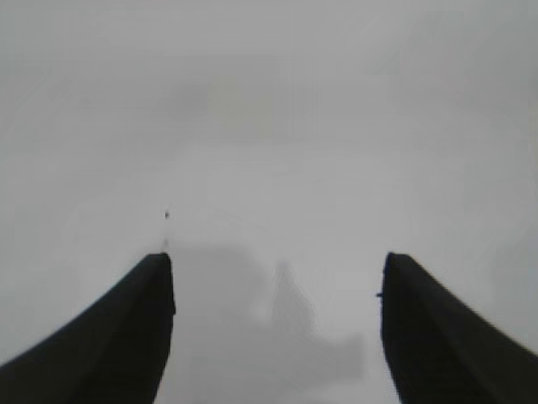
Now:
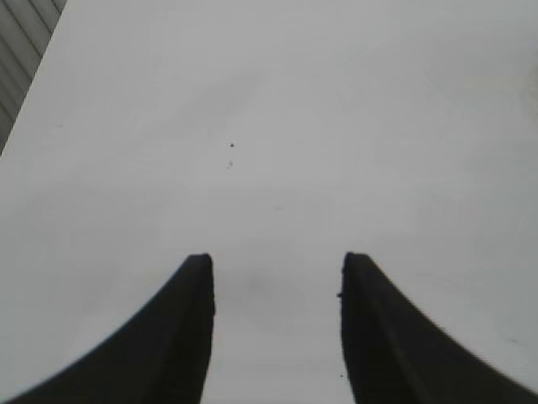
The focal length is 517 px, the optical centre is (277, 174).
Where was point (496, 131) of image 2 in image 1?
[501, 208]
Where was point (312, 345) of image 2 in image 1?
out of view
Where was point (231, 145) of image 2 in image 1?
[171, 213]
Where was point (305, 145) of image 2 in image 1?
[262, 218]
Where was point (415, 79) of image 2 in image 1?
[408, 115]
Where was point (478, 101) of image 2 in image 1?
[484, 157]
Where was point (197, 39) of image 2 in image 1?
[123, 26]
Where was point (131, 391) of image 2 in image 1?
on the gripper
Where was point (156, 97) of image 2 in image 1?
[72, 128]
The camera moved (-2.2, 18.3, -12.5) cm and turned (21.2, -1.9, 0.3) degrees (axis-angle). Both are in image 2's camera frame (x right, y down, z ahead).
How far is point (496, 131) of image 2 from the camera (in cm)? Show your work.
Match in image 1: (501, 208)
Lens distortion: small
Corrected for the turn = (501, 208) rotated by (-21.2, 1.9, -0.3) degrees = (547, 416)
Shift in y = 416 - 131 = 285 px
Pixels from centre = 416 - 174 = 242 px
Depth = (focal length * move down - pixels from centre * move ahead) / shift = (517 * 18.3 - 242 * (-12.5)) / 285 = (9461.1 - (-3025)) / 285 = 12486.1 / 285 = 43.8 cm
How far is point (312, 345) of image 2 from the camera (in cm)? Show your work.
Match in image 1: out of view, so can't triangulate
Depth ≈ 34.8 cm
